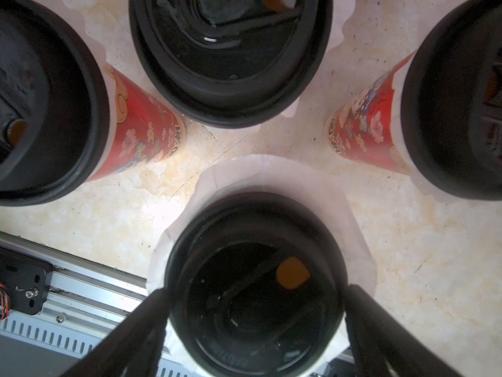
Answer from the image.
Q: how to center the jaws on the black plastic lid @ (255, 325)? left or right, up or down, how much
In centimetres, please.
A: left: 0.0 / down: 0.7
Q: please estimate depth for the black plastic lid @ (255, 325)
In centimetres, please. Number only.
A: 9.5
